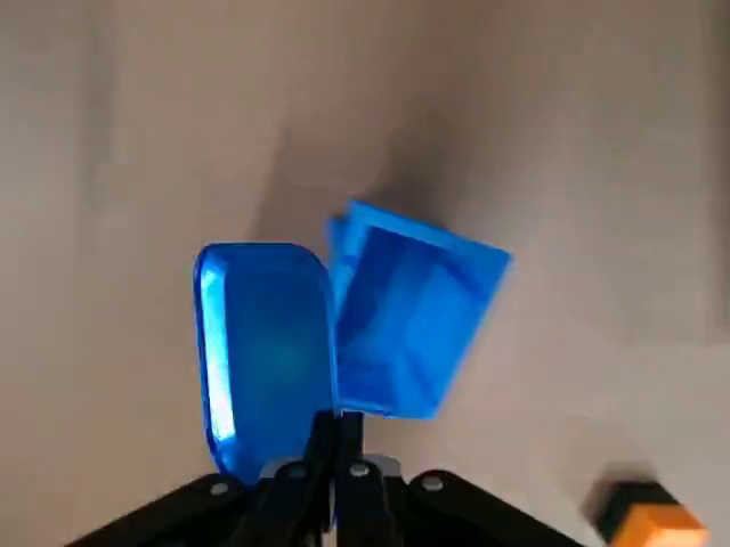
If I'm looking through this camera, how far away is the spot at pixel [91, 311]? (in inches) -> 13.5in
Give a pixel on a small blue tray, and its distance along the optical axis in inches. If it isn't there, say "NOT_FOUND". -> [268, 354], 6.2in
What distance separates the spot at pixel [606, 512] from the camera? (in inches) -> 20.6in
